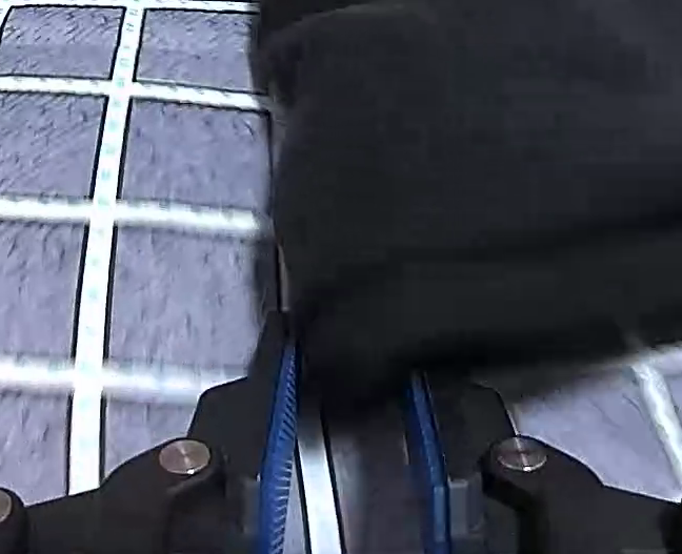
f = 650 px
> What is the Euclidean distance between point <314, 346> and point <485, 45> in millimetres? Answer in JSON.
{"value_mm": 71}
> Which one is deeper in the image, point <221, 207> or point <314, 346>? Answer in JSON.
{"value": "point <221, 207>"}
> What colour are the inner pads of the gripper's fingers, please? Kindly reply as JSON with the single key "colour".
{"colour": "blue"}
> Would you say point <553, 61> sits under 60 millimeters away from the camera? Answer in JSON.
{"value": false}
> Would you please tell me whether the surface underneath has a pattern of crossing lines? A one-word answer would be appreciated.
Yes
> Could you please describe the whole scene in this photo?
A two-fingered gripper reaches in from the bottom of the view, with a large piece of dark fabric at and above its jaws. Beneath it lies a greyish-purple surface crossed by a grid of pale lines with dark edges. Parts of the picture are a little blurred.
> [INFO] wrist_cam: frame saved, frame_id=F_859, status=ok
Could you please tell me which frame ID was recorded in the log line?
The frame ID is F_859.
